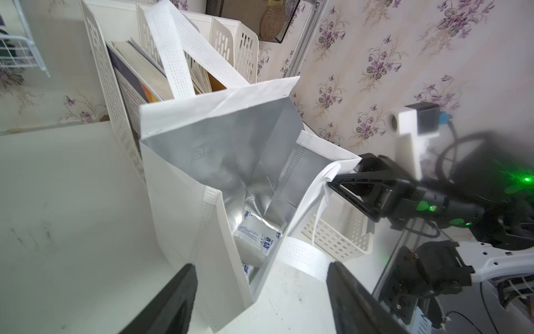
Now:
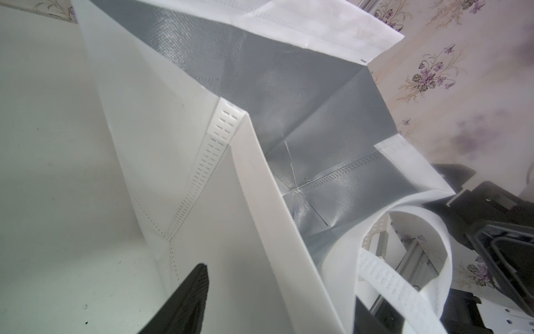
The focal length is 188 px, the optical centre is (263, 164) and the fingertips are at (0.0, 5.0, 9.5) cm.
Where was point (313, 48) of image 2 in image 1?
[252, 105]
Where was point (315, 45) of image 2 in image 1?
[252, 103]
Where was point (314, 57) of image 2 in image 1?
[255, 108]
